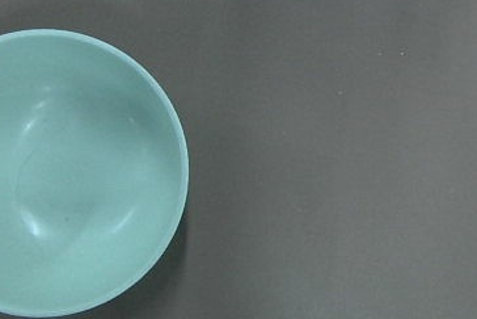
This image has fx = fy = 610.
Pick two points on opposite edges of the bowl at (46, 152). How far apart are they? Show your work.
Real size: about 13.6 cm
Opposite edges: (47, 30), (47, 315)
Size in pixels = 315 - 30 = 285 px
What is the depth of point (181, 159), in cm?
29.4
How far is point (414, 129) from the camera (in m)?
0.353
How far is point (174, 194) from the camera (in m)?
0.301
